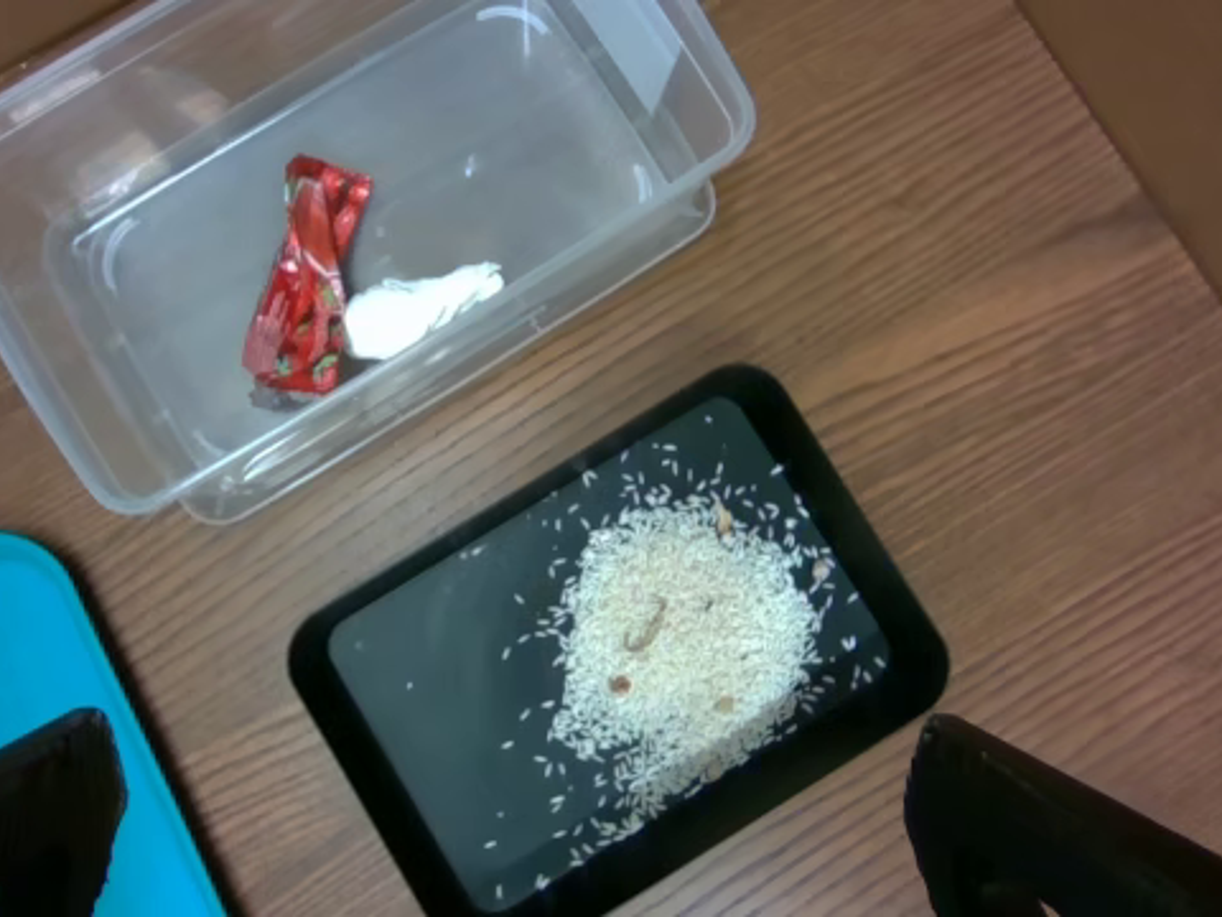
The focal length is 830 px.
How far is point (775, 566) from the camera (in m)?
0.42
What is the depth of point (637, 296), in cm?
44.0
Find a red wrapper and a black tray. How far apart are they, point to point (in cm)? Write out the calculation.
Red wrapper: at (294, 342), depth ≈ 39.8 cm
Black tray: at (418, 691), depth ≈ 42.1 cm
Gap across the image ≈ 18.4 cm
Depth gap = 42.1 − 39.8 = 2.3 cm
Total distance = √(gap across the image² + depth gap²) = √(18.4² + 2.3²) = 18.5 cm
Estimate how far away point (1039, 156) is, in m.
0.45
